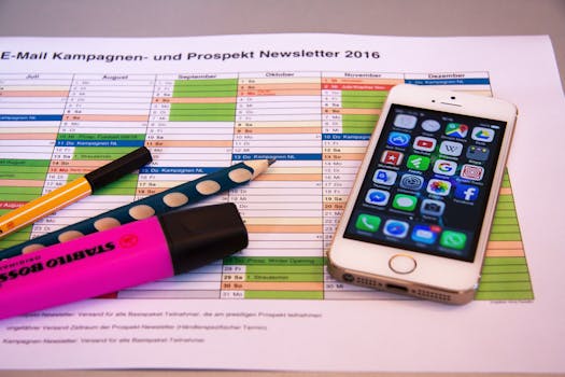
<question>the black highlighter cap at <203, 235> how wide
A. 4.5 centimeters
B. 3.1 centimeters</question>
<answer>B.</answer>
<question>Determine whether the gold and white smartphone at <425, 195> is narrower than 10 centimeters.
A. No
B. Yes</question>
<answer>B.</answer>
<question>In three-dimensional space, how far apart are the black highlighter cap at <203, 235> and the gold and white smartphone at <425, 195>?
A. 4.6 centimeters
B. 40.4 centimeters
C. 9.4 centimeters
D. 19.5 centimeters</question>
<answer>C.</answer>
